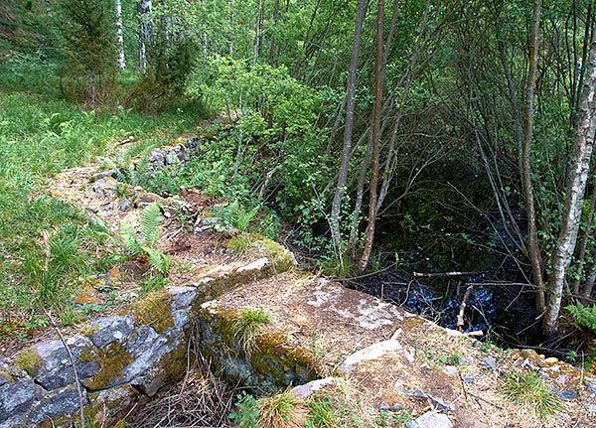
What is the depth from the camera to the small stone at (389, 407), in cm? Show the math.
Edge pixels: (379, 407), (402, 407)
Real size across the line of sight ≈ 13.5 cm
Size in pixels = 402 − 379 = 23 px
Focal length ≈ 360 px
Depth = focal length × real size ÷ size in pixels = 360 × 13.5 ÷ 23 = 211.3 cm
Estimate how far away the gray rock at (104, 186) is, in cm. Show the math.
Edge pixels: (92, 185), (116, 185)
Real size across the line of sight ≈ 28.7 cm
Size in pixels = 116 − 92 = 24 px
Depth = focal length × real size ÷ size in pixels = 360 × 28.7 ÷ 24 = 430.5 cm
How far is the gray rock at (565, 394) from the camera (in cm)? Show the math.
Edge pixels: (556, 395), (578, 393)
Real size across the line of sight ≈ 13.5 cm
Size in pixels = √((578 − 556)² + (395 − 393)²) = 22 px
Depth = focal length × real size ÷ size in pixels = 360 × 13.5 ÷ 22 = 220.9 cm
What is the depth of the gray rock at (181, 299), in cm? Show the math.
Edge pixels: (168, 291), (197, 291)
Real size across the line of sight ≈ 22.2 cm
Size in pixels = 197 − 168 = 29 px
Depth = focal length × real size ÷ size in pixels = 360 × 22.2 ÷ 29 = 275.6 cm
